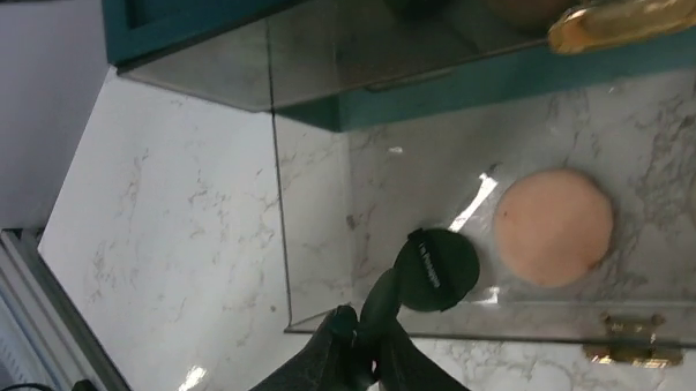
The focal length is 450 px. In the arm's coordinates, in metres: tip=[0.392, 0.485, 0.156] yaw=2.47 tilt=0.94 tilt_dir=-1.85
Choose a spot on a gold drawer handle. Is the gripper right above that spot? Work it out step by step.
Gold drawer handle: pixel (667, 8)
Going straight down, the gripper lands at: (455, 291)
Error right in the image ≈ 0.085 m
Error up in the image ≈ 0.083 m
Image right, in the arm's axes = (cos(yaw), sin(yaw)) = (cos(2.47), sin(2.47)) = (-0.783, 0.622)
Image up, in the arm's axes = (-sin(yaw), cos(yaw)) = (-0.622, -0.783)
Move = error right · image right + error up · image up = 0.085 · (-0.783, 0.622) + 0.083 · (-0.622, -0.783) = (-0.118, -0.012) m
Target = tip + move = (0.392, 0.485) + (-0.118, -0.012) = (0.274, 0.473) m
Distance to move = √((-0.118)² + (-0.012)²) = 0.119 m
Lined up (within 0.02 m)? 0.119 ≥ 0.02, so no
